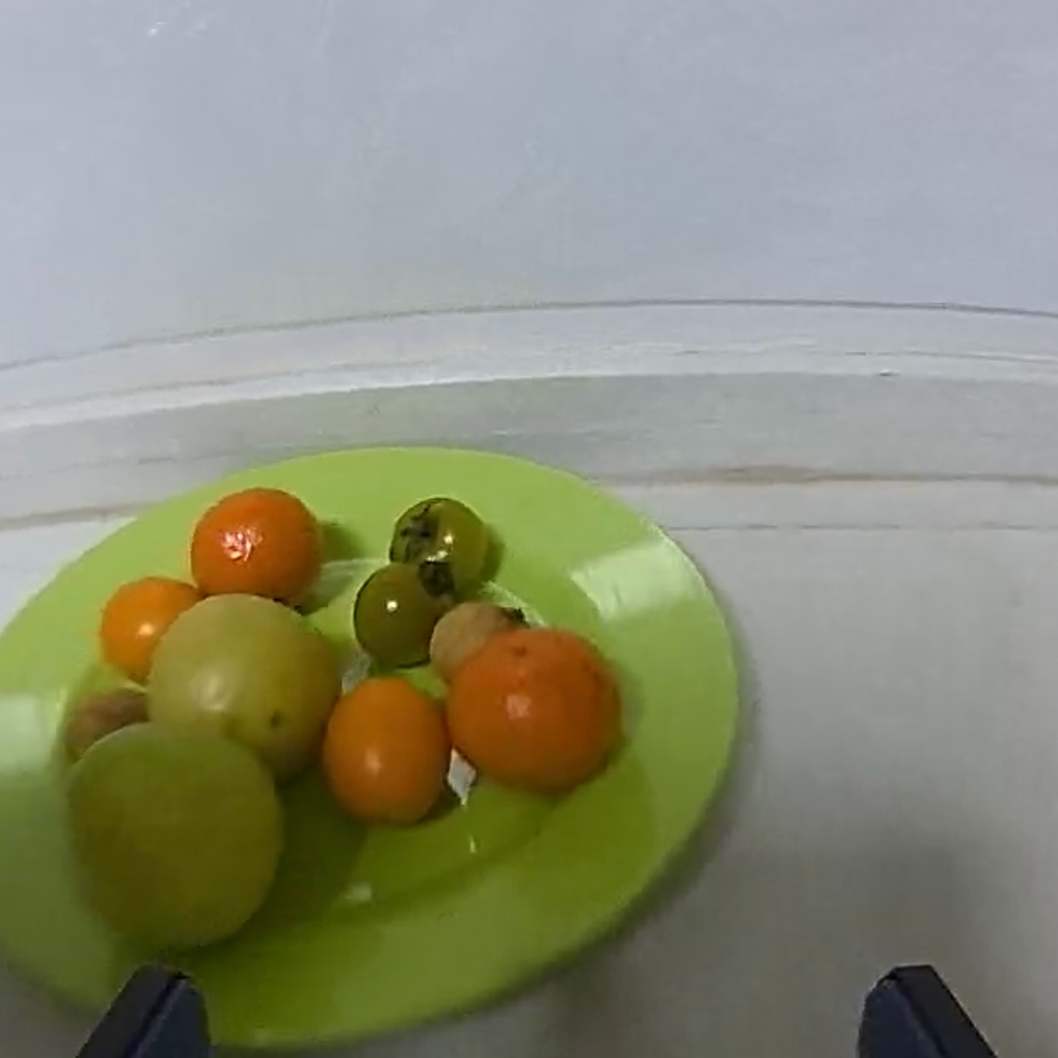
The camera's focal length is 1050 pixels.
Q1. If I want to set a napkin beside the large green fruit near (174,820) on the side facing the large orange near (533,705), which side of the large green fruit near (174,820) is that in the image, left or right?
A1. right

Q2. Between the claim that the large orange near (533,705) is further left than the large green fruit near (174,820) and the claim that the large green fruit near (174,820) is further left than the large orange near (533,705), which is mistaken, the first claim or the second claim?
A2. the first claim

